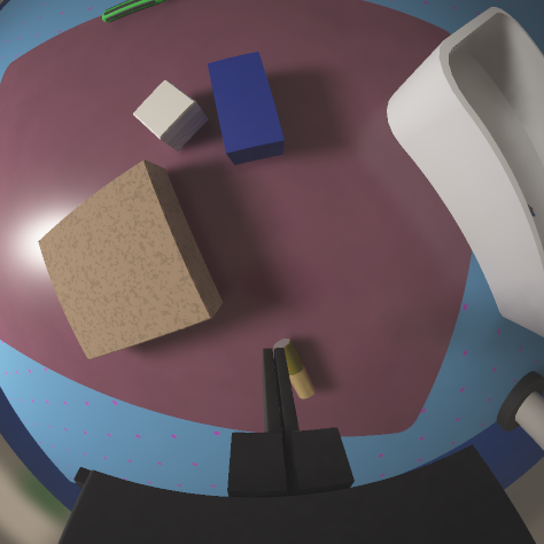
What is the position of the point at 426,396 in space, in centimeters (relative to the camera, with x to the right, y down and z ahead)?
(15.0, 12.1, 19.3)

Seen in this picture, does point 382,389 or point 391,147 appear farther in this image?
point 382,389

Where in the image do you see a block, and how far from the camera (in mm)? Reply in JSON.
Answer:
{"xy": [246, 108], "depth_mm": 123}

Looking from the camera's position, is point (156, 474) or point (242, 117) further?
point (156, 474)

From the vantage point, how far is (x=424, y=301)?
0.175 m

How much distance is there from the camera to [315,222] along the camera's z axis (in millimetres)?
165

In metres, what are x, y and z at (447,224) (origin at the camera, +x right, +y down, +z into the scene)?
(0.138, -0.035, 0.163)

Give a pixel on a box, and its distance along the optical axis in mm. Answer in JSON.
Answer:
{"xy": [129, 264], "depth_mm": 139}

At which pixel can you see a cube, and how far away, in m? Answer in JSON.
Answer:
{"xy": [171, 115], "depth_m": 0.122}

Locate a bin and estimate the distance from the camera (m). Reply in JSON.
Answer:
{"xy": [484, 172], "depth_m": 0.099}

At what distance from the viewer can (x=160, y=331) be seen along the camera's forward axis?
0.147 m

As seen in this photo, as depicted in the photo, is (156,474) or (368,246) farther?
(156,474)

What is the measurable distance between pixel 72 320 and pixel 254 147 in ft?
0.592

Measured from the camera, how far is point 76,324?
0.489 ft

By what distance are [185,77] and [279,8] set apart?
0.347 ft

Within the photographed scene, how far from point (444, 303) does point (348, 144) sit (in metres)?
0.147

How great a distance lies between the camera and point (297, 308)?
6.95 inches

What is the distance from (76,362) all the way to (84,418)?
9.3 cm

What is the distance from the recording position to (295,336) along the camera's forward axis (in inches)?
7.12

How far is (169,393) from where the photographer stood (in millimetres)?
195

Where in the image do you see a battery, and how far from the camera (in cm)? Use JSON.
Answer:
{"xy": [296, 370], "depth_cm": 17.1}

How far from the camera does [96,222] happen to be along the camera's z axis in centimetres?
13.4
